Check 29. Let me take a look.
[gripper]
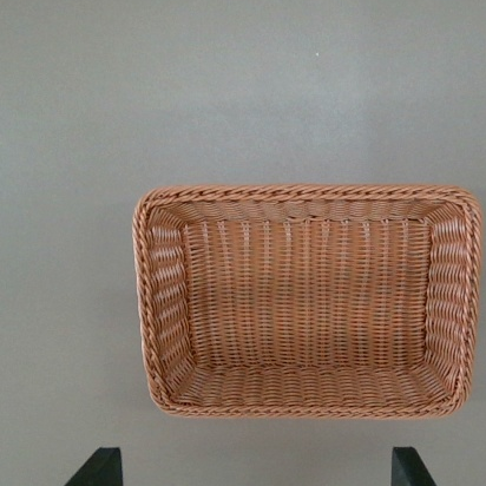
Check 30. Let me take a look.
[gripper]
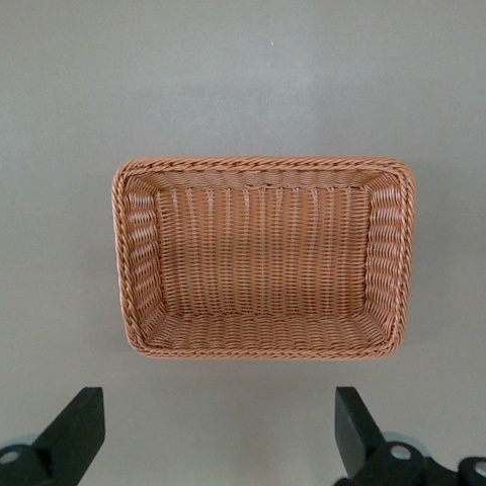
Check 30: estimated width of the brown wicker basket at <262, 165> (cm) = 23.8
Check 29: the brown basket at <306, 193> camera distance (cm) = 43.9
